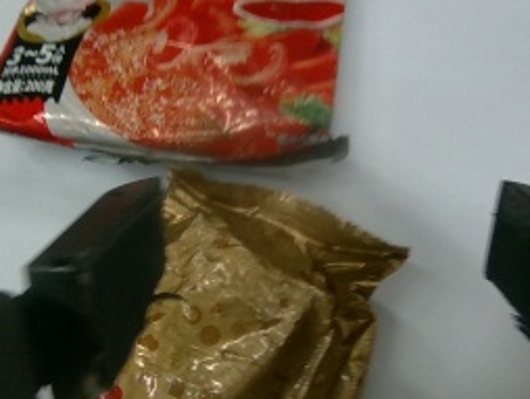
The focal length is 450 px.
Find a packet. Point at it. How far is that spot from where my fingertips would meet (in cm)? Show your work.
Where the fingertips would meet: at (316, 220), depth ≈ 11.2 cm
Packet: at (165, 65), depth ≈ 17.0 cm
Forward = object depth - fingertip depth = 17.0 - 11.2 = 5.8 cm
Right of the fingertips ≈ -5.2 cm
Down from the fingertips ≈ -5.3 cm
Straight-line distance = sqrt(forward^2 + right^2 + down^2) = sqrt(5.8^2 + (-5.2)^2 + (-5.3)^2) = 9.4 cm
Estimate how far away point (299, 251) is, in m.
0.154
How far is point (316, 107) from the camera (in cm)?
17.1
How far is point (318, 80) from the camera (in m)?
0.179
